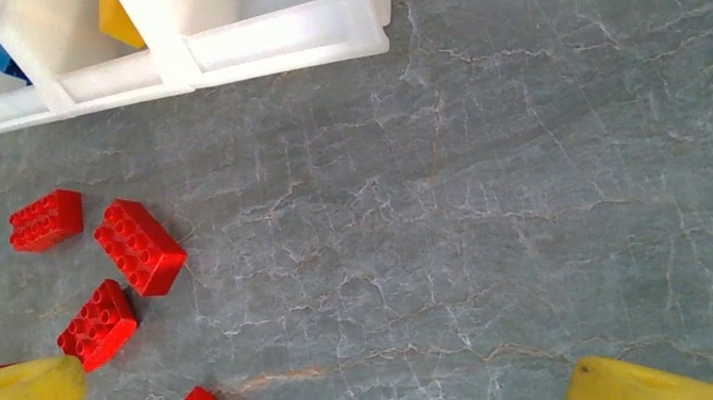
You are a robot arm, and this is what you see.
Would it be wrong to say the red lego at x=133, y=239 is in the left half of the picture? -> No
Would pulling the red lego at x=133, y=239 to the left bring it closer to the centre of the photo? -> No
